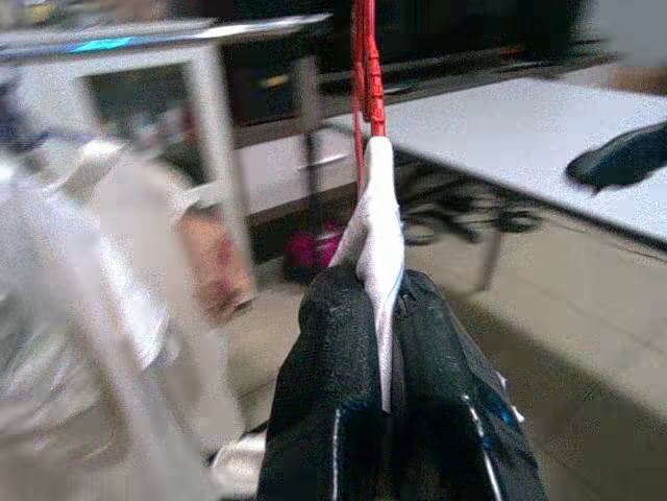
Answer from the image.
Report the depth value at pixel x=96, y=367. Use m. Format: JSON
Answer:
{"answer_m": 0.527}
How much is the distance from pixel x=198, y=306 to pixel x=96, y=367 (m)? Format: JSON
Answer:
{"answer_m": 0.149}
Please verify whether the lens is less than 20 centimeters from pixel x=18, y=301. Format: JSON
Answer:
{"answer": false}
